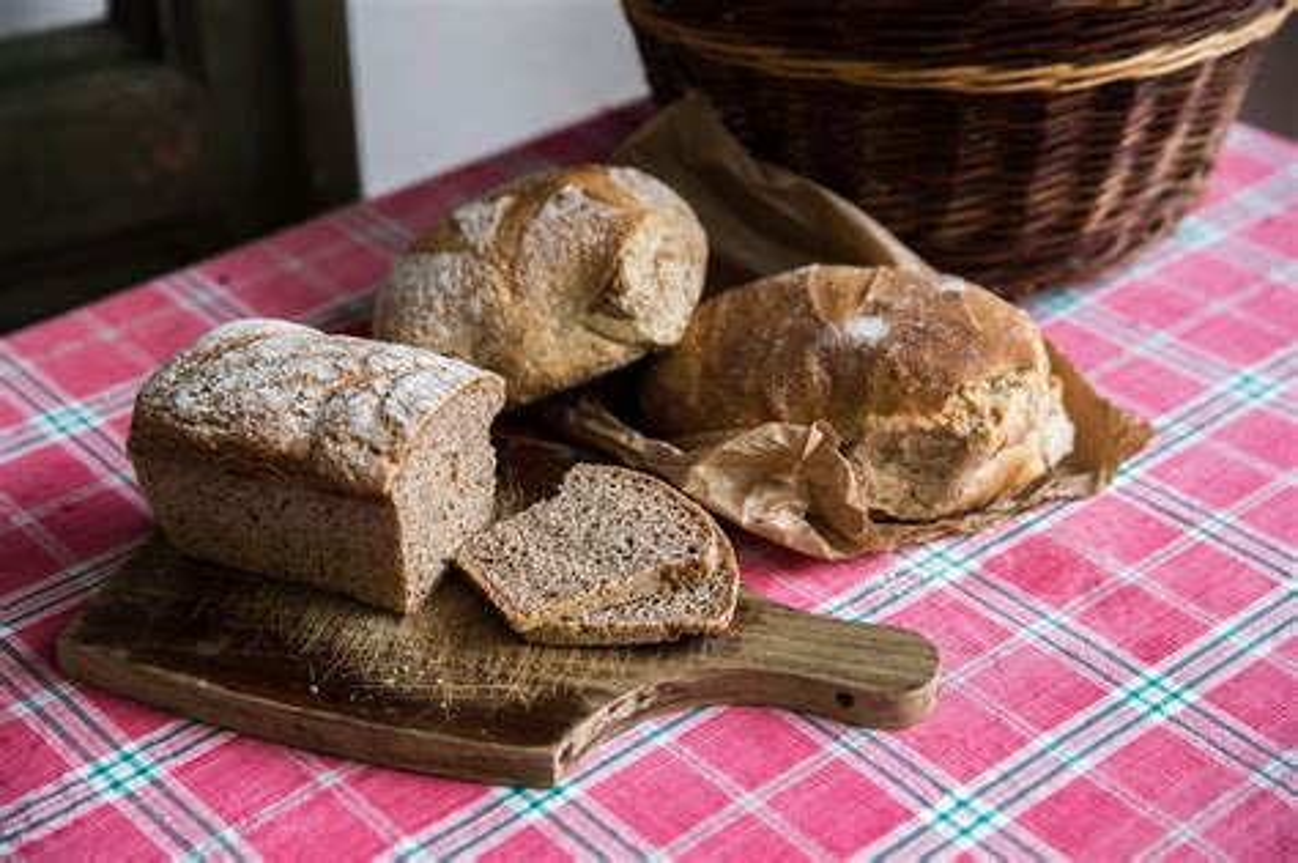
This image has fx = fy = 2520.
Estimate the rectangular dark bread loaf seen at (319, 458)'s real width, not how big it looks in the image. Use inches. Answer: 4.2
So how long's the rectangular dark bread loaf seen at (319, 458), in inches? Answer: 6.2
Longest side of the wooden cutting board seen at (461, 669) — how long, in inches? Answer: 14.2
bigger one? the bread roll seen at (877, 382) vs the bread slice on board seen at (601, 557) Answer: bread roll
